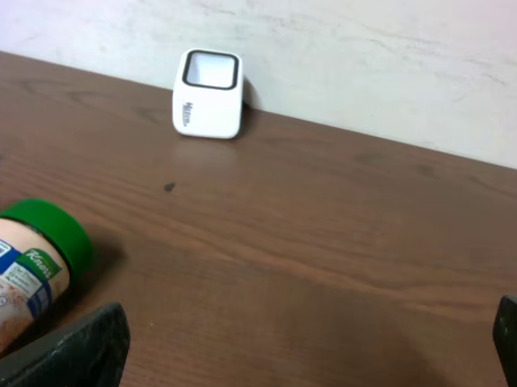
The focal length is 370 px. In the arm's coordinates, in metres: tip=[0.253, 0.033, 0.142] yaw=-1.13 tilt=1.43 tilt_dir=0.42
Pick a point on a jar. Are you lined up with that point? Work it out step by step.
Jar: pixel (19, 257)
Going straight down, the gripper lands: below the image
Offset right in the image ≈ -0.157 m
Offset up in the image ≈ 0.098 m
Image right, in the arm's axes = (cos(yaw), sin(yaw)) = (cos(-1.13), sin(-1.13)) = (0.427, -0.904)
Image up, in the arm's axes = (-sin(yaw), cos(yaw)) = (0.904, 0.427)
Move = offset right × image right + offset up × image up = -0.157 × (0.427, -0.904) + 0.098 × (0.904, 0.427) = (0.022, 0.184) m
Target = tip + move = (0.253, 0.033) + (0.022, 0.184) = (0.275, 0.217) m
Length of the move = √(0.022² + 0.184²) = 0.185 m
Lined up (within 0.02 m)? 0.185 ≥ 0.02, so no
